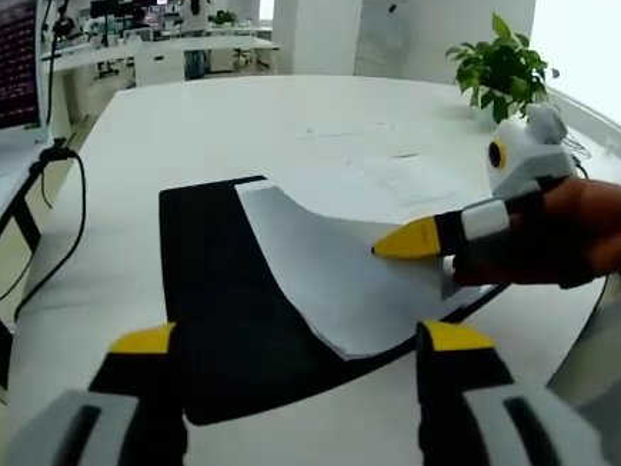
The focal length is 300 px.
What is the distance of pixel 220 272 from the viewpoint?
11.71 inches

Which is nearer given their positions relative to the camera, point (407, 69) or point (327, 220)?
point (327, 220)

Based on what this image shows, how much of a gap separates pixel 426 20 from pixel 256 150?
299.5 centimetres

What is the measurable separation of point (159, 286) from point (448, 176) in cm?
48.4

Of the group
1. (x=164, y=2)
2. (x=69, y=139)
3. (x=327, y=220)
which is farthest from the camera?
(x=164, y=2)

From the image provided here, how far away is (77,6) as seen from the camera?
135.99 inches

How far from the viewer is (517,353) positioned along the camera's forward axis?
0.238 metres

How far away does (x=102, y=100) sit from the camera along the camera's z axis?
2.872 m

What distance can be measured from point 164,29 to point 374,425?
5130 millimetres

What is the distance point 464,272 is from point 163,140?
0.553 meters

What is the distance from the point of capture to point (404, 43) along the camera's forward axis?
269.7 cm

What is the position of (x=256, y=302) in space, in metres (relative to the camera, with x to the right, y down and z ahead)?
(-0.050, 0.066, 0.276)

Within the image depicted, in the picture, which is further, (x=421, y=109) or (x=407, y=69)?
(x=407, y=69)

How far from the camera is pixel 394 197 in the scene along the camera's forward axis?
0.422 meters

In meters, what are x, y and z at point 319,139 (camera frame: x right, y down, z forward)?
(0.018, -0.185, 0.578)

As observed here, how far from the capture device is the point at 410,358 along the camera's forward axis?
9.54 inches

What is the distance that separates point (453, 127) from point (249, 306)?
2.554ft

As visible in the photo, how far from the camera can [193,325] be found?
246mm

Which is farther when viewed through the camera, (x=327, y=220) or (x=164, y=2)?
(x=164, y=2)

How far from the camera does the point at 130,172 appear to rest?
1.390ft

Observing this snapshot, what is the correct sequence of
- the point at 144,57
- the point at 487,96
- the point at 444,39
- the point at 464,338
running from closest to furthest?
the point at 464,338
the point at 487,96
the point at 144,57
the point at 444,39

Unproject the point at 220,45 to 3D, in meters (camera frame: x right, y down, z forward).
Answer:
(-0.750, -1.542, 2.067)

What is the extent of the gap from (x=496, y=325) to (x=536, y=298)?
0.089 meters
